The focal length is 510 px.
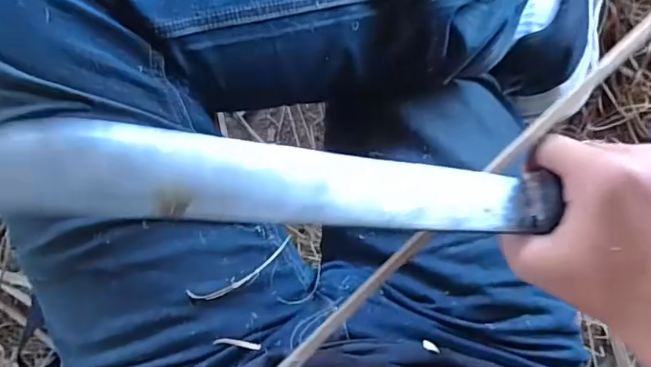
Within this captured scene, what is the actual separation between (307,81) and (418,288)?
0.566 feet

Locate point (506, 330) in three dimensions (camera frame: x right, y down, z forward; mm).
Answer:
(125, 102, 363)

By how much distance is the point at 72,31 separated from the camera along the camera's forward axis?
294 mm

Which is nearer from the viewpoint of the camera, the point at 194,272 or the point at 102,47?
the point at 102,47

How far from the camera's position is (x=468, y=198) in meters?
0.255

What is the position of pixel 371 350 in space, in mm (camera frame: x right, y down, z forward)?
(28, 104, 322)

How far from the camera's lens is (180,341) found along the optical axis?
12.85 inches

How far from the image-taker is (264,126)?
2.082 ft

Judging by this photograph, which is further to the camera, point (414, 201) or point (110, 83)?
point (110, 83)

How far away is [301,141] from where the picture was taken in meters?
0.635

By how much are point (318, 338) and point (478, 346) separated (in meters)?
0.136

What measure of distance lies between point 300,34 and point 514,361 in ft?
0.888

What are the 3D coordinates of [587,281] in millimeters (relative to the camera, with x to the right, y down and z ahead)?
(126, 47, 252)

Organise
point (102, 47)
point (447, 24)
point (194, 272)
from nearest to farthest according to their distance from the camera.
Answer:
point (102, 47)
point (194, 272)
point (447, 24)

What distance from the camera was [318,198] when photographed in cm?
23.9

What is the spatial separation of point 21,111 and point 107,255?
0.097 metres

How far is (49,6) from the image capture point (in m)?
0.287

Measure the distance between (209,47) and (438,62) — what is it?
0.542 feet

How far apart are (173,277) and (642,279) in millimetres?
257

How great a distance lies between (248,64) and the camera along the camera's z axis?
35.5 cm

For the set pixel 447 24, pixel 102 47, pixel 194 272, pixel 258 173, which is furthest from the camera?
pixel 447 24

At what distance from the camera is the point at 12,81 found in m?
0.287

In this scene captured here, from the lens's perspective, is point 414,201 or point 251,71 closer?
point 414,201
